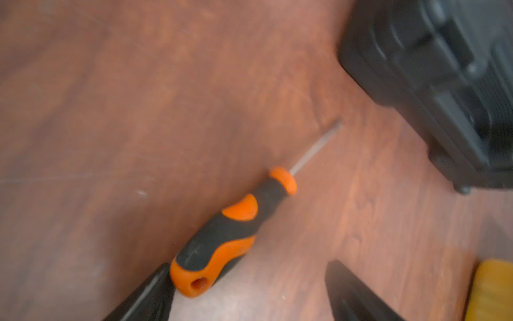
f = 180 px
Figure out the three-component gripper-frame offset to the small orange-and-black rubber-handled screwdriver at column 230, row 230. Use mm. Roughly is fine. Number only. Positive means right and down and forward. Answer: [-11, -21, 3]
